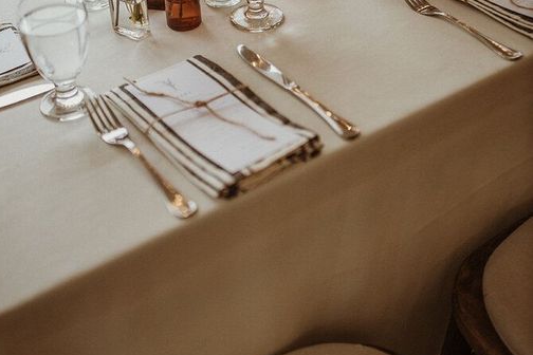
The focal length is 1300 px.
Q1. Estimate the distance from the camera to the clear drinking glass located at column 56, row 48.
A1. 1.35 m

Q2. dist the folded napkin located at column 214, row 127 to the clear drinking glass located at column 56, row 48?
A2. 0.18 m

